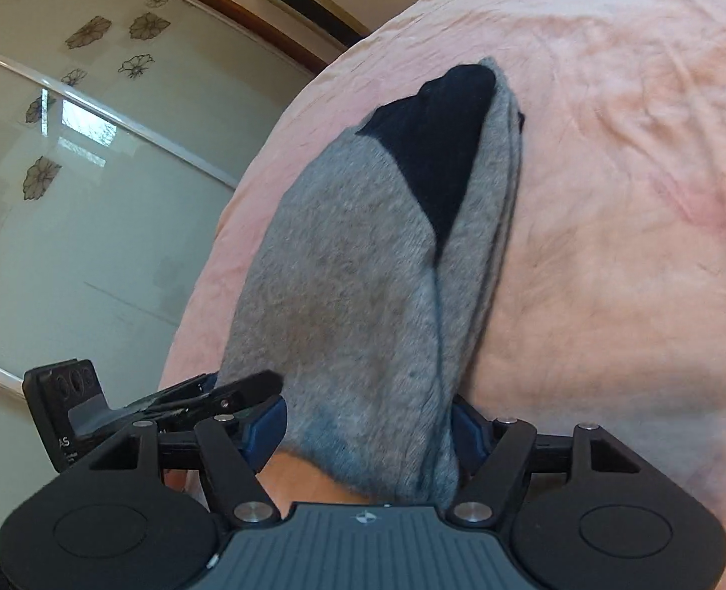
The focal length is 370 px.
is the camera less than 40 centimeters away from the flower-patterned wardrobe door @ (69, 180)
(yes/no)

no

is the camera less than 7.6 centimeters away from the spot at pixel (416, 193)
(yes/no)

no

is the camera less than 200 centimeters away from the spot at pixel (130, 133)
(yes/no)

yes

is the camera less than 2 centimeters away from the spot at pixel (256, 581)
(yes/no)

no

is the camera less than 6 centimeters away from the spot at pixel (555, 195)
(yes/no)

no

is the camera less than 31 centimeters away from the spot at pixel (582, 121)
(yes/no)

yes

